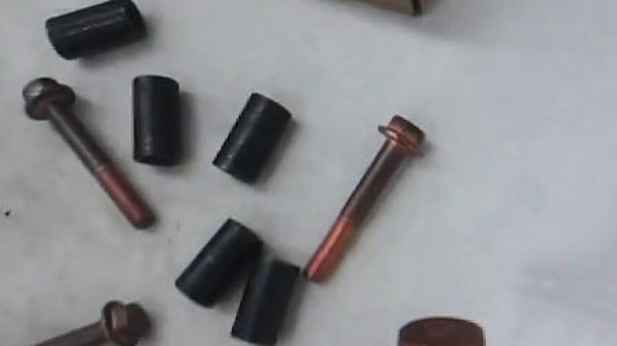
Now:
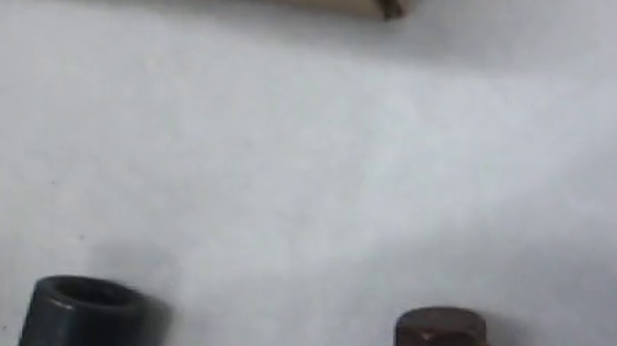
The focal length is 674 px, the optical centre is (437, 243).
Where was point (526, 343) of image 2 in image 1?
[449, 142]
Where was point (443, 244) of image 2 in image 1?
[418, 95]
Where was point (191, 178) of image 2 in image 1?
[311, 54]
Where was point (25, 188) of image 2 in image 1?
[236, 50]
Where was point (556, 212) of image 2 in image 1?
[470, 86]
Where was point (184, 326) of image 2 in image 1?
[296, 119]
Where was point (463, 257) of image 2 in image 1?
[426, 101]
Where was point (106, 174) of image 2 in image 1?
[274, 48]
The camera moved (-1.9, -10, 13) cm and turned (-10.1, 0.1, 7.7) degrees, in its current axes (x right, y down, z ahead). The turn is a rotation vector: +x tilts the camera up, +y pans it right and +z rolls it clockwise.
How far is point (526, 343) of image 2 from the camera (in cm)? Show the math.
Match in image 1: (449, 142)
Lens distortion: small
With the camera's turn undone = (449, 142) rotated by (10.1, -0.1, -7.7) degrees = (426, 16)
Shift in y = 16 - 343 = -327 px
Pixels from centre = 16 - 243 = -227 px
Depth = (focal length * move down - pixels from centre * move ahead) / shift = (674 * (-10) - (-227) * 13) / (-327) = (-6740 - (-2951)) / (-327) = -3789 / (-327) = 11.6 cm
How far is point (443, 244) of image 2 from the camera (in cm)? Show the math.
Match in image 1: (418, 95)
Lens distortion: small
With the camera's turn undone = (418, 95) rotated by (10.1, -0.1, -7.7) degrees = (387, -31)
Shift in y = -31 - 244 = -275 px
Pixels from centre = -31 - 243 = -274 px
Depth = (focal length * move down - pixels from centre * move ahead) / shift = (674 * (-10) - (-274) * 13) / (-275) = (-6740 - (-3562)) / (-275) = -3178 / (-275) = 11.6 cm
